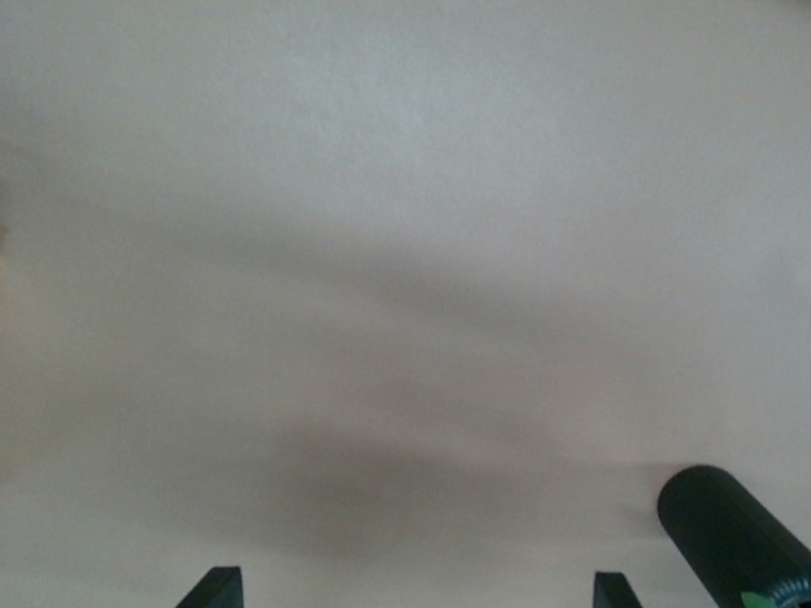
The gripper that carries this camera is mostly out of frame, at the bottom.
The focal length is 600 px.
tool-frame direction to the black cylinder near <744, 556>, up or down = Down
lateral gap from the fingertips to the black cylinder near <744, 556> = Right 25.6 cm
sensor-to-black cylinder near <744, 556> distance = 50.8 cm
